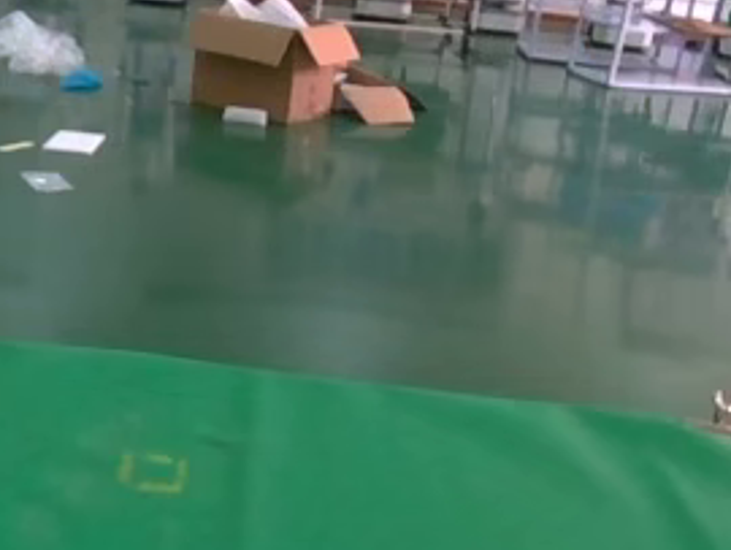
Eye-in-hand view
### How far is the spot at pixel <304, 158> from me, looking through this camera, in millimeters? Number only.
4248

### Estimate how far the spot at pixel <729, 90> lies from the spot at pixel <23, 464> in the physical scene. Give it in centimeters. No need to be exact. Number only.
614

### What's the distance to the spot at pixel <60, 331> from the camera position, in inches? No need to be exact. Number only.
100

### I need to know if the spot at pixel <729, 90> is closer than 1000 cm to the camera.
Yes.

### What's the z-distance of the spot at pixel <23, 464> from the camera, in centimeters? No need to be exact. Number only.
62

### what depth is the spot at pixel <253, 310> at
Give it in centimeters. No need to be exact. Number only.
289

